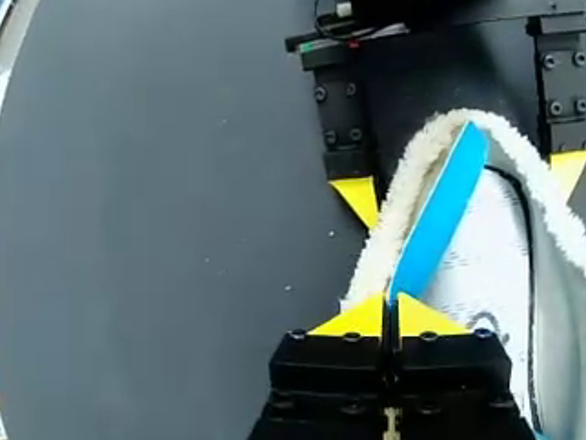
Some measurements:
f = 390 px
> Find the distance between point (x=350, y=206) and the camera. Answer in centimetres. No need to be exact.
About 19 centimetres
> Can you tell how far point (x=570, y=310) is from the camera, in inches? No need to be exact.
About 4 inches
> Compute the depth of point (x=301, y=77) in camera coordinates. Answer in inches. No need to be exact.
About 8 inches
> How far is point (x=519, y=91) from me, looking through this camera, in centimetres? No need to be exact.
About 17 centimetres
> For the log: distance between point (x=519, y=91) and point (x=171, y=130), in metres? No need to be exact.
About 0.21 metres
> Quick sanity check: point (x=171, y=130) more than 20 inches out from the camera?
No
